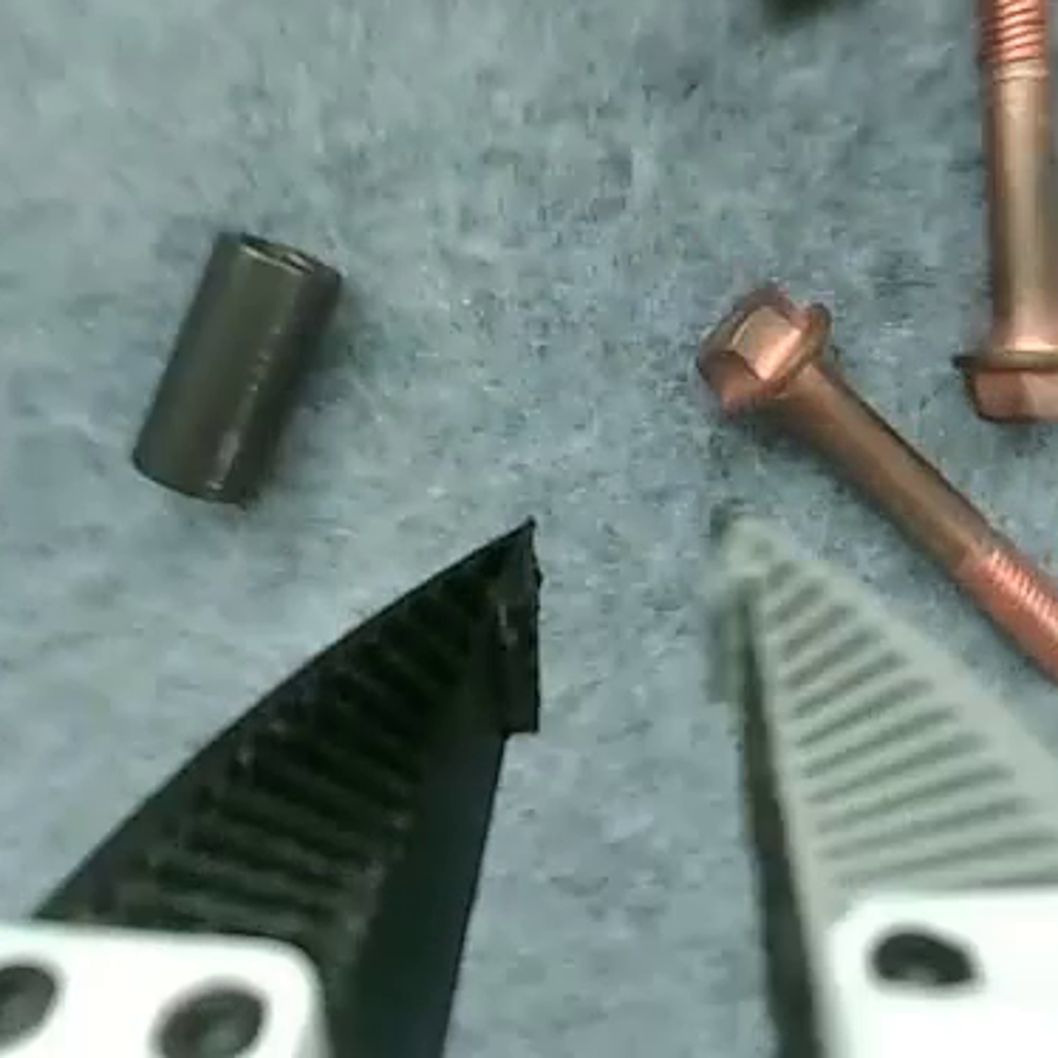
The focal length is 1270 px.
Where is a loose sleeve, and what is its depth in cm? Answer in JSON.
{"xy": [236, 371], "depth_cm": 16.7}
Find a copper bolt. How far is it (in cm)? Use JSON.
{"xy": [906, 496], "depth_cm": 17.5}
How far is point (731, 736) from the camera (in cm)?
18.6
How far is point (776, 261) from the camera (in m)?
0.18
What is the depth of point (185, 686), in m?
0.19
